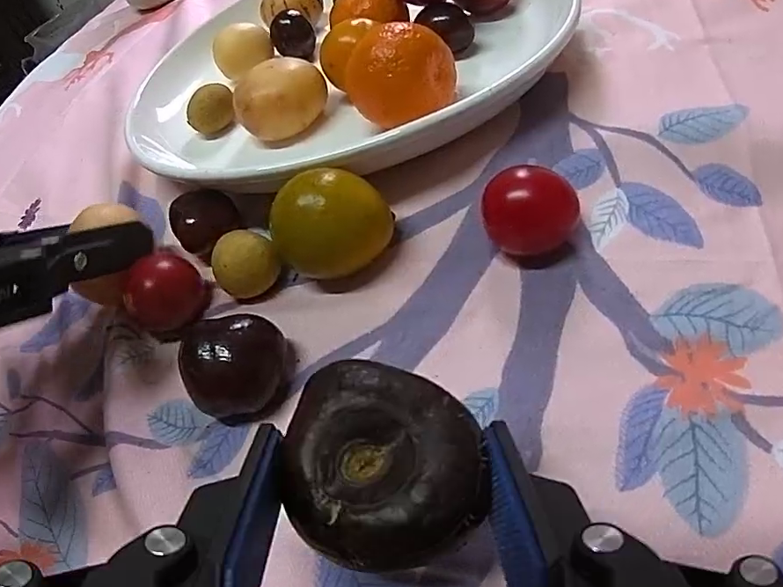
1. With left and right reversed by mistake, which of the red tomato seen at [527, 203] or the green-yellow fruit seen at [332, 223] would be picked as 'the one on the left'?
The red tomato.
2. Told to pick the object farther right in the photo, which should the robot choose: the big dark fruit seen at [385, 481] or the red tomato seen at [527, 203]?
The red tomato.
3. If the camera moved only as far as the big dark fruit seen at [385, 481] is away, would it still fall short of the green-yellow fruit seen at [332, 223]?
Yes.
